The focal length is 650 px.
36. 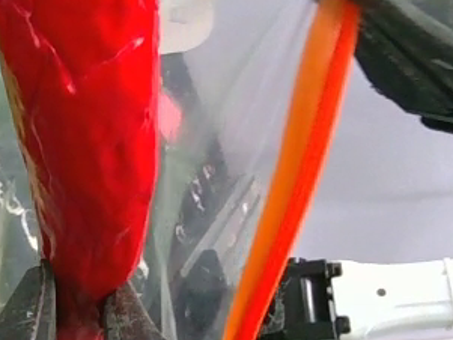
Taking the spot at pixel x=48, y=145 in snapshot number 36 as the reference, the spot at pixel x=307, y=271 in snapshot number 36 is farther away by 18 inches.
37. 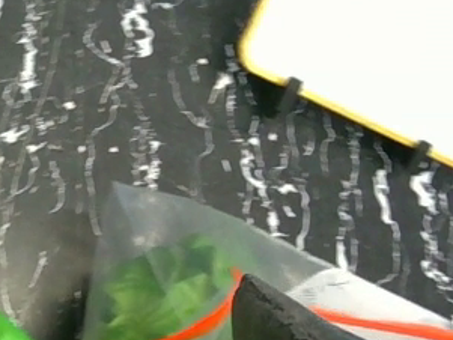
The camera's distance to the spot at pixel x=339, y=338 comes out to 4 inches.
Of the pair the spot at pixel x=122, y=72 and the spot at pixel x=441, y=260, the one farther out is the spot at pixel x=441, y=260.
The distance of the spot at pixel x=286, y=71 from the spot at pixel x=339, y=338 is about 19 inches.
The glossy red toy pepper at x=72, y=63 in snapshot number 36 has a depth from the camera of 4 inches.
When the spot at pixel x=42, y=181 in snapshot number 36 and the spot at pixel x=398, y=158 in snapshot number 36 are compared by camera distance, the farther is the spot at pixel x=398, y=158 in snapshot number 36.
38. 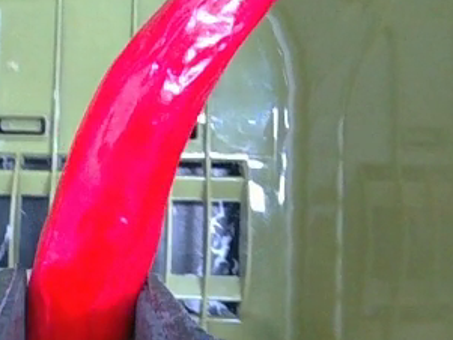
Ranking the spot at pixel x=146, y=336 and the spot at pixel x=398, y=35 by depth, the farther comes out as the spot at pixel x=398, y=35.
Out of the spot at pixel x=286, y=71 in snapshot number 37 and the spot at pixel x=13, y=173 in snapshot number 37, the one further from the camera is the spot at pixel x=286, y=71 in snapshot number 37.
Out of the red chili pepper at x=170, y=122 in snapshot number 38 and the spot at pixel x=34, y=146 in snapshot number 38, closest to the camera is the red chili pepper at x=170, y=122 in snapshot number 38.
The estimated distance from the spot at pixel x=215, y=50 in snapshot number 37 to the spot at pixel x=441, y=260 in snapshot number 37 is 11 inches.
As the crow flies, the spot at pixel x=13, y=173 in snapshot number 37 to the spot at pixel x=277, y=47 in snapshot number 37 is 10 inches.
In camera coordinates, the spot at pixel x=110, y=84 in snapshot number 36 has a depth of 4 inches.
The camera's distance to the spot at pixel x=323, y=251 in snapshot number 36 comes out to 35 inches.
